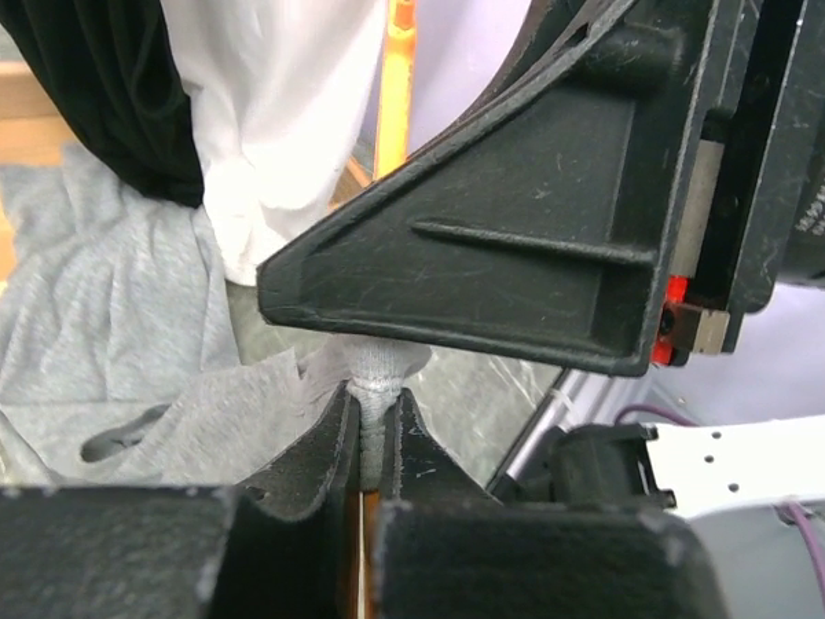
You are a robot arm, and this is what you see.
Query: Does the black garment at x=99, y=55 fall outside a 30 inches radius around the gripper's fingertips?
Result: no
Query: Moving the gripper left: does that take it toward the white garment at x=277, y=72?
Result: yes
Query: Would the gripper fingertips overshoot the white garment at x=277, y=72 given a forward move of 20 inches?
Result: yes
